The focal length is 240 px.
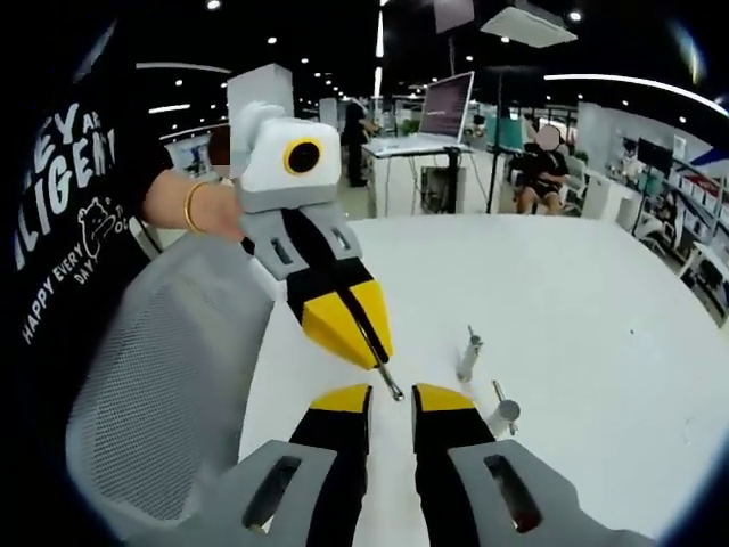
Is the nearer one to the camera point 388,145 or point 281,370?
point 281,370

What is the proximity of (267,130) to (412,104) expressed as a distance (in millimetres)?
5207

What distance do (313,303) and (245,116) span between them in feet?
0.45

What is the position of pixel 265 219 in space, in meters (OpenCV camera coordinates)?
(-0.079, -0.041, 0.150)

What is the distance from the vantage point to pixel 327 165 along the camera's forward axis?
154mm

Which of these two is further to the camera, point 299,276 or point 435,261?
point 435,261

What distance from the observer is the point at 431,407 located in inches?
3.38

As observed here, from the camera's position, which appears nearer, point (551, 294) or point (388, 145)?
point (551, 294)

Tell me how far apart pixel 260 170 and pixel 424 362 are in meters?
0.25

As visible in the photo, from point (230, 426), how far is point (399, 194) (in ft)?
6.85

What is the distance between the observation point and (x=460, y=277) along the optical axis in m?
0.39

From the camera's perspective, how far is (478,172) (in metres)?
1.89

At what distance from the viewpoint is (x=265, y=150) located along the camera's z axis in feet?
0.40

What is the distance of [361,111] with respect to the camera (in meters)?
2.89

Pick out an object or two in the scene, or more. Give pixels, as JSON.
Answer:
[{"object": "thin cotter pin", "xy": [390, 382]}]

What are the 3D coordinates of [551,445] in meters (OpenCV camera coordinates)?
(0.173, 0.168, 0.150)

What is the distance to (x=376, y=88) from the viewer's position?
3.80m

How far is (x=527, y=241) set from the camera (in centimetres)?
48.6
